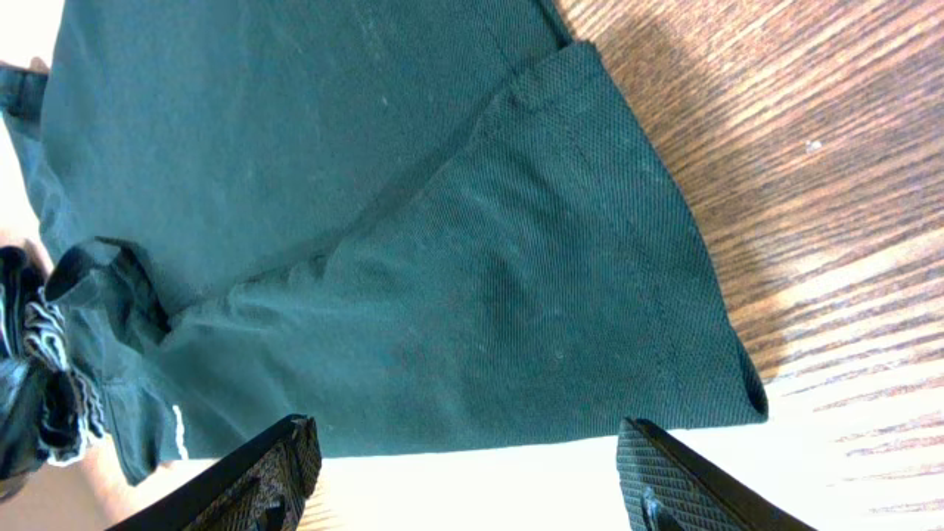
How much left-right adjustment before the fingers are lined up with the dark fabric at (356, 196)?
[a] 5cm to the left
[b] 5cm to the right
a
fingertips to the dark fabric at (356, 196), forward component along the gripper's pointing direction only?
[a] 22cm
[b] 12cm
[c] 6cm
b
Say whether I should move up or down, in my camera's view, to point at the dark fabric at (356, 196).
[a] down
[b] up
b
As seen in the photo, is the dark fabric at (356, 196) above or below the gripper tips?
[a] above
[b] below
a
